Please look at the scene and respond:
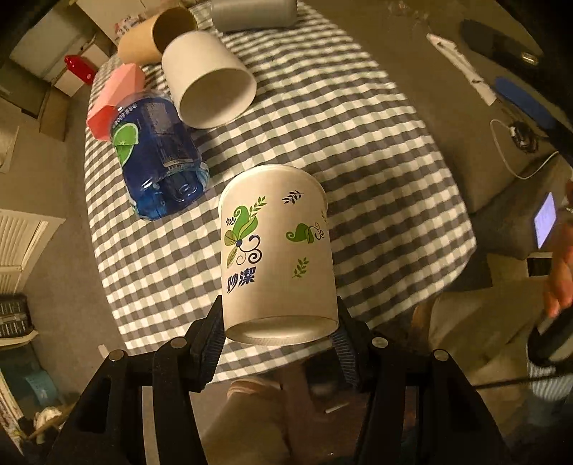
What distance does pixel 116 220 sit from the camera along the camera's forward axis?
0.635 feet

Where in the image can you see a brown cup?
[158, 33]

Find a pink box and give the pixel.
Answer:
(114, 96)

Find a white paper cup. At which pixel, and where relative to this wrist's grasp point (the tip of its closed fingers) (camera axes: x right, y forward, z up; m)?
(277, 250), offset (0.000, -0.041, 0.033)

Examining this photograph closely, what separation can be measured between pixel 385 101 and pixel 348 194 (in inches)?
4.56

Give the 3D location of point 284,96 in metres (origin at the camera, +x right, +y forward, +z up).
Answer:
(0.006, 0.182, 0.147)

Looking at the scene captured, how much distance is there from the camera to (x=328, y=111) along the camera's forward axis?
0.18m

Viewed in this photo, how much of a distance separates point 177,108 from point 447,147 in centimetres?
55.2

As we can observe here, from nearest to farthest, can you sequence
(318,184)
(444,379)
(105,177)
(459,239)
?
1. (444,379)
2. (318,184)
3. (459,239)
4. (105,177)

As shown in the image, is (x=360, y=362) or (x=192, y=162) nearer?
(x=360, y=362)

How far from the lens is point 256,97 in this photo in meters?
0.18

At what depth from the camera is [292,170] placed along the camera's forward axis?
11.4 centimetres

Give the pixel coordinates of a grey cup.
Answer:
[250,14]

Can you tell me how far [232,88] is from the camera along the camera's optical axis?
165 millimetres

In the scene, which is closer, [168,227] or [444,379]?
[444,379]

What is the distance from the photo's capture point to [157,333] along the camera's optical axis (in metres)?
0.18

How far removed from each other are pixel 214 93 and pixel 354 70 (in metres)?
0.15

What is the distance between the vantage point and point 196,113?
16.4cm

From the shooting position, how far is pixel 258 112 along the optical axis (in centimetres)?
18.4

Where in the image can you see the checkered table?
[358,150]

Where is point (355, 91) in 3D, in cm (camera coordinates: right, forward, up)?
(7.9, 17.4, 15.7)

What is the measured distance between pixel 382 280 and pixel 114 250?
0.880 ft

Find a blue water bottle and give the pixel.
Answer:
[158, 160]
